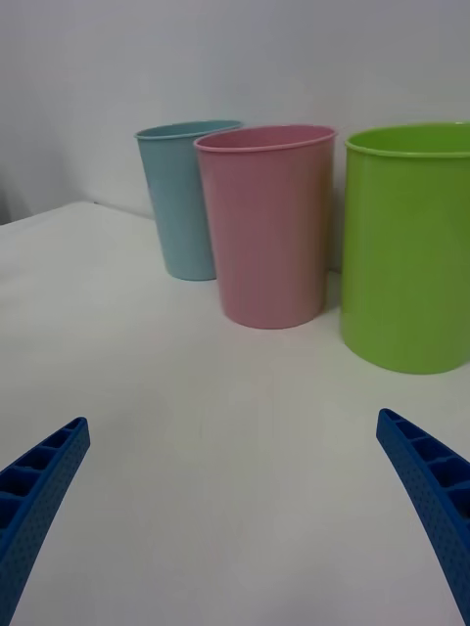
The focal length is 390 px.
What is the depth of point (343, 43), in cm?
45.3
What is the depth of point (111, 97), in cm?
81.4
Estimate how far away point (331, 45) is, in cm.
46.3
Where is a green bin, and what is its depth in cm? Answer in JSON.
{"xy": [406, 257], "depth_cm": 33.7}
